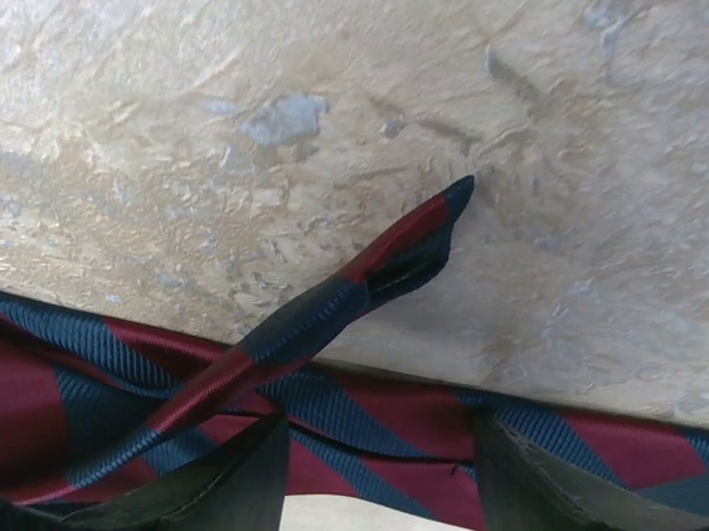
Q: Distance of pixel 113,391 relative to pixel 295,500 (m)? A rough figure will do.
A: around 0.09 metres
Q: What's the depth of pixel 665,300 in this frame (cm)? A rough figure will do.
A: around 11 centimetres
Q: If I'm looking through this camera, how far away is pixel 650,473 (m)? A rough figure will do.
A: around 0.14 metres
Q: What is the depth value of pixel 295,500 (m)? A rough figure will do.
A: around 0.21 metres
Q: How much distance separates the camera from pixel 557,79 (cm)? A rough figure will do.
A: around 8 centimetres
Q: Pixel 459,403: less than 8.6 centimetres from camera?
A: no
